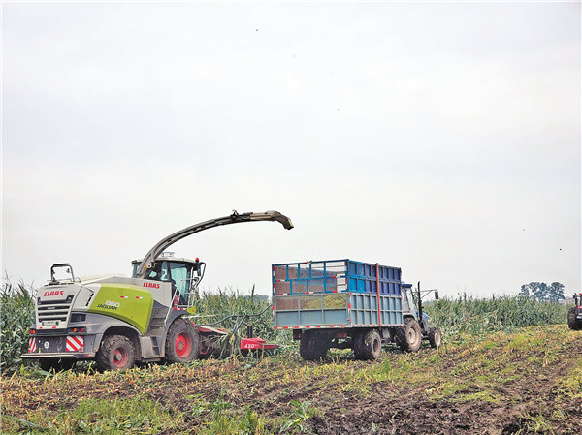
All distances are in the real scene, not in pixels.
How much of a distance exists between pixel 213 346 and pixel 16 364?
534 cm

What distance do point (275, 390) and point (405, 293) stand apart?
32.2 ft

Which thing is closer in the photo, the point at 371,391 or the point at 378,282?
the point at 371,391

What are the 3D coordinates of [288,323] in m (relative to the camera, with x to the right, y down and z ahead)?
(-0.07, 2.95, 17.30)

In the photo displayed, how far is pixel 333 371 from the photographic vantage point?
47.8 ft

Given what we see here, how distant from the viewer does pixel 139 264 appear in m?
17.4

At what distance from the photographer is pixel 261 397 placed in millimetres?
10828

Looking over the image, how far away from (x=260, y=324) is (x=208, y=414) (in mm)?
11912

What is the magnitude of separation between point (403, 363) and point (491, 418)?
689 cm

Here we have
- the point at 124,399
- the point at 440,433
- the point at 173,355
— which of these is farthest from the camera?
the point at 173,355

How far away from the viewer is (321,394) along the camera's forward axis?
11.1m

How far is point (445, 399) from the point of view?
1035 cm

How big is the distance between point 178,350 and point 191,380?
11.3 feet

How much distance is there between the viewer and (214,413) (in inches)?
359

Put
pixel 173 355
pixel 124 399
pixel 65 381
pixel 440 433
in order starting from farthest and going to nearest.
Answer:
pixel 173 355 → pixel 65 381 → pixel 124 399 → pixel 440 433

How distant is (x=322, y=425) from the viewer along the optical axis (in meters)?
8.61

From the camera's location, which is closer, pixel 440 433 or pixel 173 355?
pixel 440 433

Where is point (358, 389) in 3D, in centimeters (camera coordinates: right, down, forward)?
(125, 320, 1148)

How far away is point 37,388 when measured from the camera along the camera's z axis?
1240 cm

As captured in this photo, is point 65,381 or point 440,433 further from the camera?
point 65,381

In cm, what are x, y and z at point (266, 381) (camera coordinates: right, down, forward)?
(-52, 345, 1304)

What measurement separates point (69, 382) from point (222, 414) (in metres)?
5.53

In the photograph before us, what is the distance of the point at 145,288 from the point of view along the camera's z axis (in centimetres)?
1600
